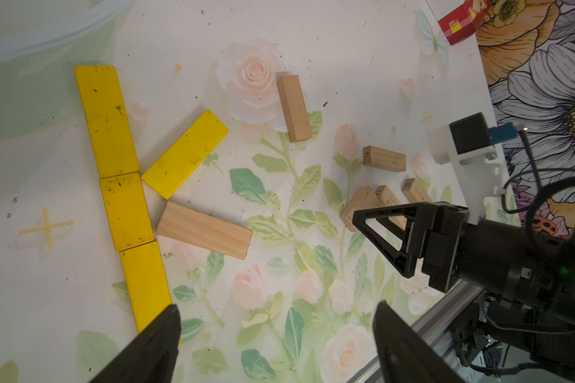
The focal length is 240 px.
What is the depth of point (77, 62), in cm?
21.1
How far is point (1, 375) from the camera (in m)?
0.174
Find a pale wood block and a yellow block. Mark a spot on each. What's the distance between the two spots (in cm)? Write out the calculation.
Pale wood block: pixel (187, 225), depth: about 22.4 cm
Yellow block: pixel (187, 153), depth: about 23.0 cm
Difference in the image plane: about 6.4 cm
Depth difference = 23.0 - 22.4 = 0.6 cm
Straight-line distance = sqrt(difference in the image plane^2 + depth difference^2) = sqrt(6.4^2 + 0.6^2) = 6.4 cm
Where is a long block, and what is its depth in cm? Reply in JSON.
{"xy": [120, 188], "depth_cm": 20.3}
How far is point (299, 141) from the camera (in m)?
0.303
